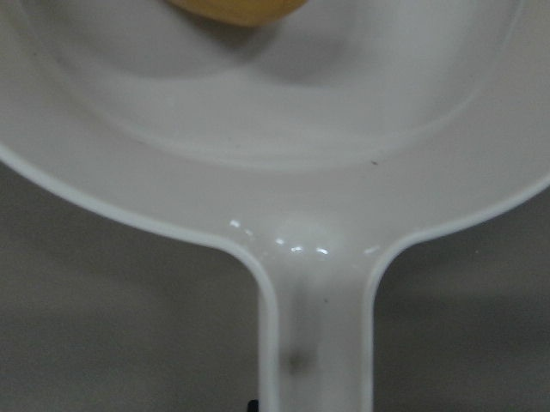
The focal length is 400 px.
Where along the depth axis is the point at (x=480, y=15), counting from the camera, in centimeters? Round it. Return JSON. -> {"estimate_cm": 16}
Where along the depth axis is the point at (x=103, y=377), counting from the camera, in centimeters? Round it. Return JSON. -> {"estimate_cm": 16}
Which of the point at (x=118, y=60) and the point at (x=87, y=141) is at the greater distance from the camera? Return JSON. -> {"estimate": "point at (x=118, y=60)"}
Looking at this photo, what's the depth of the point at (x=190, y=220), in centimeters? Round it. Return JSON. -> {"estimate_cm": 11}
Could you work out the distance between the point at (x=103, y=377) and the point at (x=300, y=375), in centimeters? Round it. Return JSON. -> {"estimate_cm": 9}
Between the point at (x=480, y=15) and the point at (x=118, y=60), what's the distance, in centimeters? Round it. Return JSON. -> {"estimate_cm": 14}
